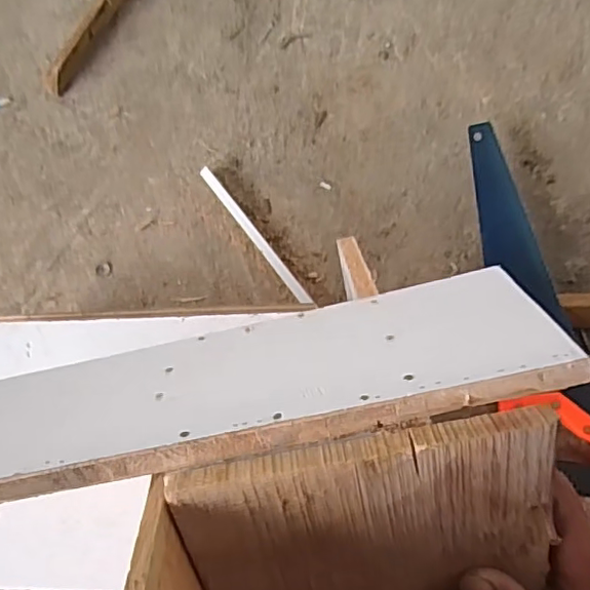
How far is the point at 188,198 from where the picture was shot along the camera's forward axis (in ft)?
2.50

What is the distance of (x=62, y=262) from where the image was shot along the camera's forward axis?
0.77 metres

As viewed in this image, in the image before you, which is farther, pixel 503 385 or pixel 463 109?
pixel 463 109

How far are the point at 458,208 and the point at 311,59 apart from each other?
25.9cm

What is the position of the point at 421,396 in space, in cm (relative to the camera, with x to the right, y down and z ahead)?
(5.8, 4.8, 27.2)

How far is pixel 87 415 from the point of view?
31.7 cm

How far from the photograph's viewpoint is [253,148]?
76.7cm

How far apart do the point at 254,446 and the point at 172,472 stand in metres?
0.04

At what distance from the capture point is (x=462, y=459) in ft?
0.86

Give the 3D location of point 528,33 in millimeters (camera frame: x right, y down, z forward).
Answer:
(269, -296, 759)

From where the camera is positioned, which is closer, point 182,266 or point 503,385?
point 503,385

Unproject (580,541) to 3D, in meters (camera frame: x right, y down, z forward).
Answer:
(0.146, 0.127, 0.295)

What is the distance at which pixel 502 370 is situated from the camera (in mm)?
271

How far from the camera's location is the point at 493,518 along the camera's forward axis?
280mm

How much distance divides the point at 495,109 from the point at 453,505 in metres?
0.58

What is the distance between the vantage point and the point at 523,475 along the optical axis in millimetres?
268

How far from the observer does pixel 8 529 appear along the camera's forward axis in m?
0.45

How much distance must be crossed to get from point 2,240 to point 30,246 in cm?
4.2

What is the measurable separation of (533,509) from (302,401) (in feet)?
0.40

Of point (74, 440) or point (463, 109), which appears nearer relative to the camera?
point (74, 440)
